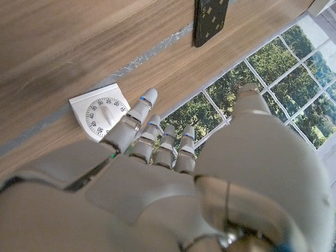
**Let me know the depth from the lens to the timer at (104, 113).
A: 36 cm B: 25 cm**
B: 25 cm

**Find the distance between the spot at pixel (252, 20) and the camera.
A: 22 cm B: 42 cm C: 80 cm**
B: 42 cm

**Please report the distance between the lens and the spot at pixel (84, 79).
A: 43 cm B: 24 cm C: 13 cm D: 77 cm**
B: 24 cm

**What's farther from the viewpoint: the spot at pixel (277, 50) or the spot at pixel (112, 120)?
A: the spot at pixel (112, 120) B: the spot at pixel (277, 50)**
B: the spot at pixel (277, 50)

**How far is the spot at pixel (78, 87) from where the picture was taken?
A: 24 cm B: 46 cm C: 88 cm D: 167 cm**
A: 24 cm

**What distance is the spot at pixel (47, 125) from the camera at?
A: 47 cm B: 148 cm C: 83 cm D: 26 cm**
D: 26 cm

